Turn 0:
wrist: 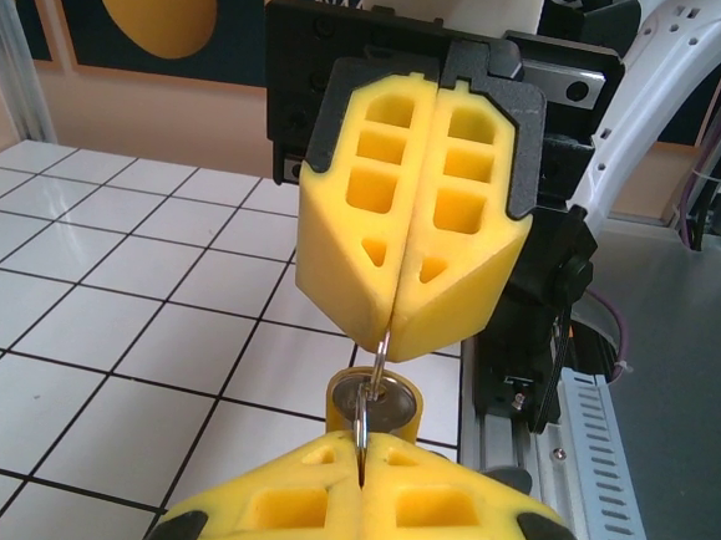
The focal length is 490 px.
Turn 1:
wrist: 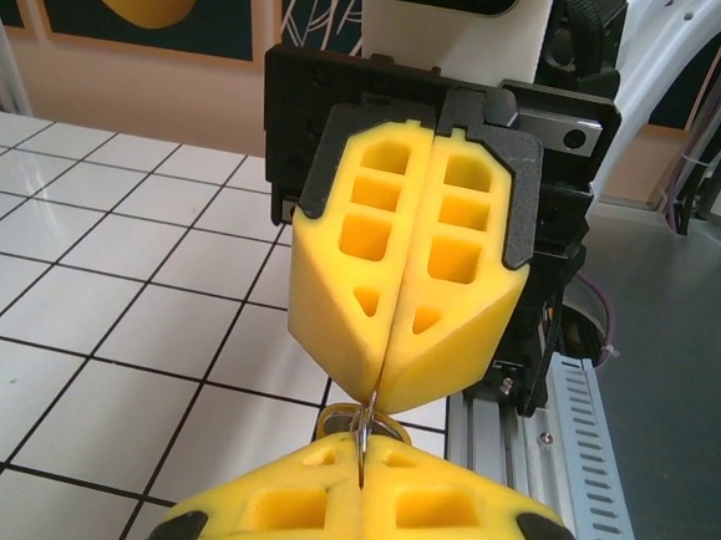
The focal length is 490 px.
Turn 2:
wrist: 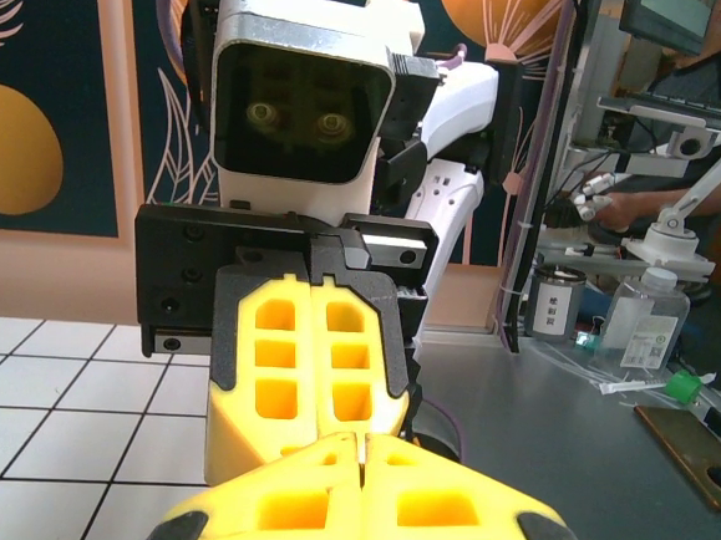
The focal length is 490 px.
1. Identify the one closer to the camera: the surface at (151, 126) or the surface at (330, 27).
the surface at (330, 27)
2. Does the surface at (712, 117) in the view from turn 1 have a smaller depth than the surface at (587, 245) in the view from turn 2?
yes
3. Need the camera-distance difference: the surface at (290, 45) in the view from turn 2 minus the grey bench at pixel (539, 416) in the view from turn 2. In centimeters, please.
-51.1 cm
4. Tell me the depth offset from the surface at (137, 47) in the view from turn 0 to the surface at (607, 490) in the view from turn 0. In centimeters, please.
-35.6 cm
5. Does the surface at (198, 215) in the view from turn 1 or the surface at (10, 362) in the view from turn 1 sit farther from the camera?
the surface at (198, 215) in the view from turn 1
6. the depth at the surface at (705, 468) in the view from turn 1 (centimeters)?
38.4 cm
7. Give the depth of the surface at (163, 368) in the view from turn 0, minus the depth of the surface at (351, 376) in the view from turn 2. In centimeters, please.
30.1 cm
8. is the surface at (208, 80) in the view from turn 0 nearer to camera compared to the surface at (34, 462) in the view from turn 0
no
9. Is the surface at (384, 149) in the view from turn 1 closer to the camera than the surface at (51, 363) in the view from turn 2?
yes
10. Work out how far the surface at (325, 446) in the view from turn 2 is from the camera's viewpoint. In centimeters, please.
8.3 cm
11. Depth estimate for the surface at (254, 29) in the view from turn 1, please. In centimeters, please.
66.9 cm
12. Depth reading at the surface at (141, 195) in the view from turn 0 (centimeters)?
65.7 cm
